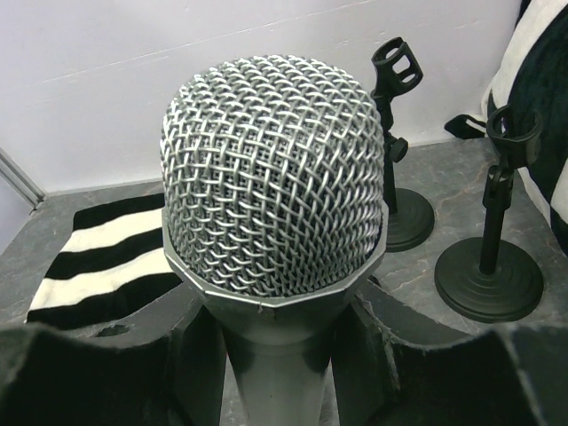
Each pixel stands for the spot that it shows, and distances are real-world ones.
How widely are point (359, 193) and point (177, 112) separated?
38mm

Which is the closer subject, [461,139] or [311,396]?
[311,396]

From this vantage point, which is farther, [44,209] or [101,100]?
[44,209]

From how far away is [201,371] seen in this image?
8.1cm

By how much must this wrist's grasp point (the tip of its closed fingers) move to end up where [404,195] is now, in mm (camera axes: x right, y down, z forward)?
(174, -42, 400)

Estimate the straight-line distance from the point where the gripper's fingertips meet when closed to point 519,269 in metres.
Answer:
0.382

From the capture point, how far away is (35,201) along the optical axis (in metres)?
0.918

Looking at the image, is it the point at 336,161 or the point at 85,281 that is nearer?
the point at 336,161

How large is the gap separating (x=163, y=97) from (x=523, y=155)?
0.583 meters

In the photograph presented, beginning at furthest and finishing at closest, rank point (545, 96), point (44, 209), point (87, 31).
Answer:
point (44, 209) > point (87, 31) > point (545, 96)

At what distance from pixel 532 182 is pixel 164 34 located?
0.562m

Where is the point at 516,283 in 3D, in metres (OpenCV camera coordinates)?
(0.252, 0.077, 0.414)

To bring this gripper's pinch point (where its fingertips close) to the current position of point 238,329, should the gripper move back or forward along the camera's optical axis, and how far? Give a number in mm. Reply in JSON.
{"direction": "back", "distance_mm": 61}

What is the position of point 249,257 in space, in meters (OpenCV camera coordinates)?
(-0.006, 0.008, 0.073)

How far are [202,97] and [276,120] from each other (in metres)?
0.016

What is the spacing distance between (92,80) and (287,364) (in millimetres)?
738

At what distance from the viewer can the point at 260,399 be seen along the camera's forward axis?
0.378 feet

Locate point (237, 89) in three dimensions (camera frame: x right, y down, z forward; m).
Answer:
(-0.009, -0.023, 0.073)

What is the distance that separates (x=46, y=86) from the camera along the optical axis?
0.710 m

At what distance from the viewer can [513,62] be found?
46.7 centimetres

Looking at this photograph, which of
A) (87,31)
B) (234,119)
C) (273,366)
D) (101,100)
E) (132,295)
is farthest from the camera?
(101,100)

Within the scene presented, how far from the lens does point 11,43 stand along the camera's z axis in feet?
2.157

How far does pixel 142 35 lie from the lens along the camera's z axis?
0.618m

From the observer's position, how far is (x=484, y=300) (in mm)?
415

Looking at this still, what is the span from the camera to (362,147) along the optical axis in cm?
7.2

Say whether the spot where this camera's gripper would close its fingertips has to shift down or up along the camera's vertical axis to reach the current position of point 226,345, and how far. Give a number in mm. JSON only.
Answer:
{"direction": "down", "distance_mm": 19}

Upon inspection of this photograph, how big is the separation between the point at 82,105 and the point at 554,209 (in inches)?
30.27
